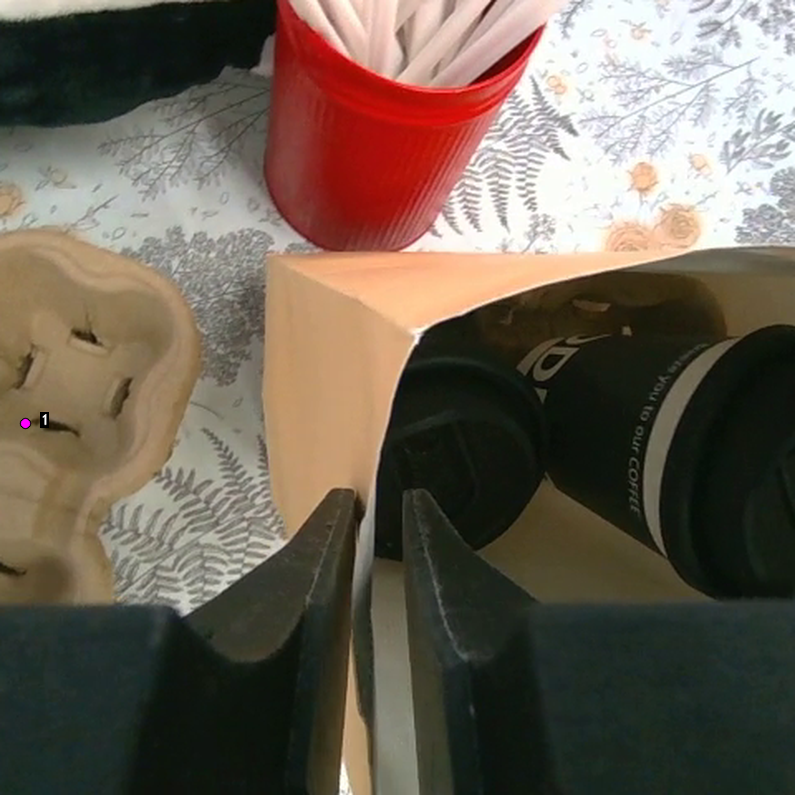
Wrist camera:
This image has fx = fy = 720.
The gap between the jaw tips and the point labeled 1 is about 232 mm.
